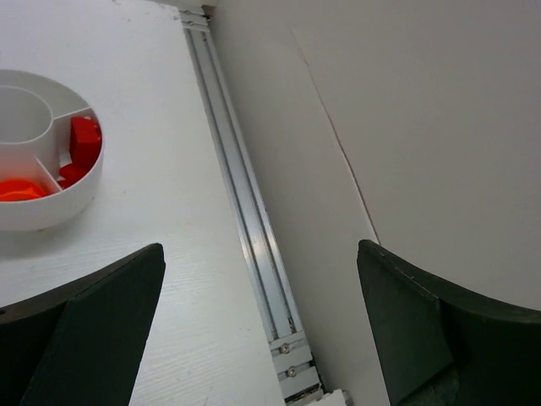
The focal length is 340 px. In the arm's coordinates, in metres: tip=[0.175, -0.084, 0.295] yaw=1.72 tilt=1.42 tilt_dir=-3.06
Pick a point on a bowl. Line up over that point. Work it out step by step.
Bowl: at (41, 211)
Going straight down, the gripper lands at: (159, 338)
Offset right in the image: about -0.133 m
Offset up in the image: about 0.090 m
Image right, in the arm's axes = (cos(yaw), sin(yaw)) = (cos(1.72), sin(1.72)) = (-0.149, 0.989)
Image up, in the arm's axes = (-sin(yaw), cos(yaw)) = (-0.989, -0.149)
Move = offset right * image right + offset up * image up = -0.133 * (-0.149, 0.989) + 0.090 * (-0.989, -0.149) = (-0.069, -0.145) m
Target = tip + move = (0.175, -0.084) + (-0.069, -0.145) = (0.106, -0.229) m
Length of the move = sqrt((-0.069)^2 + (-0.145)^2) = 0.161 m
Lined up already (within 0.02 m)? 0.161 >= 0.02, so no
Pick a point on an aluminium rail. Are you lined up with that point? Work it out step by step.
Aluminium rail: at (244, 211)
Going straight down, the gripper lands at: (159, 338)
Offset right in the image: about 0.100 m
Offset up in the image: about 0.192 m
Image right, in the arm's axes = (cos(yaw), sin(yaw)) = (cos(1.72), sin(1.72)) = (-0.149, 0.989)
Image up, in the arm's axes = (-sin(yaw), cos(yaw)) = (-0.989, -0.149)
Move = offset right * image right + offset up * image up = 0.100 * (-0.149, 0.989) + 0.192 * (-0.989, -0.149) = (-0.205, 0.070) m
Target = tip + move = (0.175, -0.084) + (-0.205, 0.070) = (-0.030, -0.014) m
Length of the move = sqrt((-0.205)^2 + 0.070^2) = 0.217 m
Lined up (within 0.02 m)? 0.217 >= 0.02, so no
